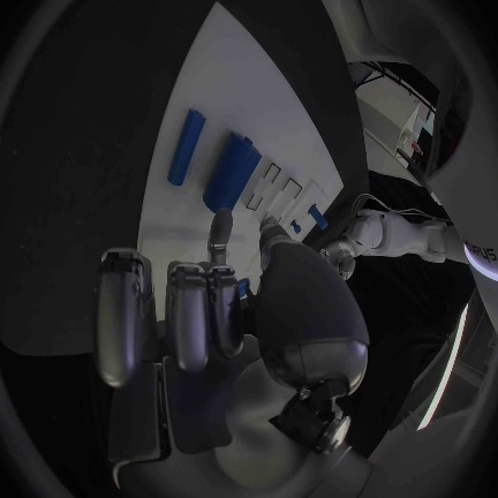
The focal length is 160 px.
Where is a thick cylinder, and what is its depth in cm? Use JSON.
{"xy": [231, 167], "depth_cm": 12.5}
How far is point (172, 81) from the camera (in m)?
0.075
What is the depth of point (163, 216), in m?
0.147
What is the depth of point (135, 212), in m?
0.127
